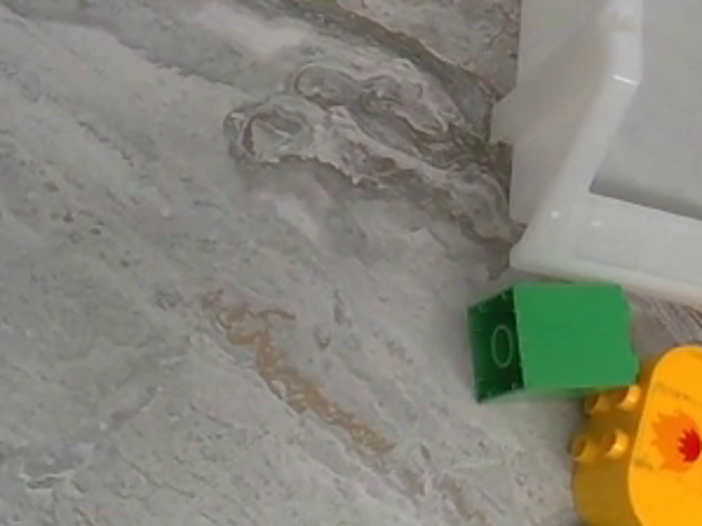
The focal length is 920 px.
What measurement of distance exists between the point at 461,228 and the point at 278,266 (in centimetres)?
6.5

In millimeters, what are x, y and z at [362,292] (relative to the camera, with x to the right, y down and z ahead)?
(4, 9, 288)

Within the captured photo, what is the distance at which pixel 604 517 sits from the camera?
0.28m

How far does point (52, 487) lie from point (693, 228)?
20.1 centimetres

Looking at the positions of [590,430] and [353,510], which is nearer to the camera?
[353,510]

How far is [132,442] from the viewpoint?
0.835 feet

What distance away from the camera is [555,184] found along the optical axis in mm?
265

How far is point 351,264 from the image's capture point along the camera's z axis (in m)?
0.29

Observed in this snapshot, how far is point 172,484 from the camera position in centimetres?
25.5

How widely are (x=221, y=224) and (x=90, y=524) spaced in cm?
9.3

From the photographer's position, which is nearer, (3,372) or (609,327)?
(3,372)

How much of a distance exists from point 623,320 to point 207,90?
5.78 inches

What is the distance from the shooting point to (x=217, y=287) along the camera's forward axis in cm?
27.4

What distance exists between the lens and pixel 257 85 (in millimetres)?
296

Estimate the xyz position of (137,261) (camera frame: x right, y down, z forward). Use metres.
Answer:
(-0.061, 0.000, 0.268)

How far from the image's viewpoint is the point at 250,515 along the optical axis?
25.9 cm

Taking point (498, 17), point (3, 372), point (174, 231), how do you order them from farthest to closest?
point (498, 17), point (174, 231), point (3, 372)

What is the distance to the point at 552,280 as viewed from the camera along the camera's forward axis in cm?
29.8

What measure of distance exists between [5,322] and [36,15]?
0.09m

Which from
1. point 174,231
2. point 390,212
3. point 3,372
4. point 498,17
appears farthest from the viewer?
point 498,17

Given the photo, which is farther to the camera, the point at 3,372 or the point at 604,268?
the point at 604,268

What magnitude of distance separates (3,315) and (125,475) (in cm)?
5.4

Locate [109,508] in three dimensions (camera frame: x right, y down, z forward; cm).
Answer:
(-6.4, 6.6, 24.8)
